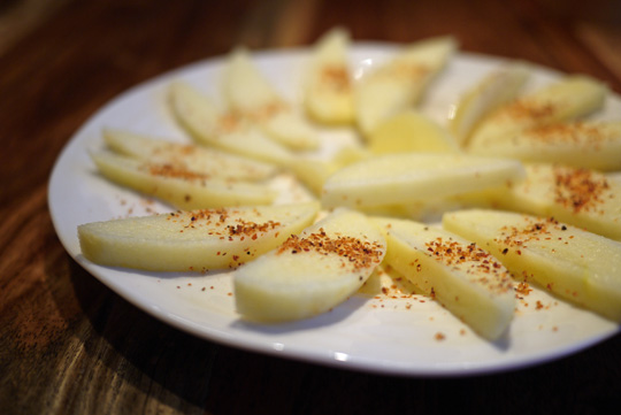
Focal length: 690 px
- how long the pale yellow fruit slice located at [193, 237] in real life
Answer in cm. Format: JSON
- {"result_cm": 7.0}
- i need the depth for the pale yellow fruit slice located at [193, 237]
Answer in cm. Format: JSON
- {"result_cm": 20.8}
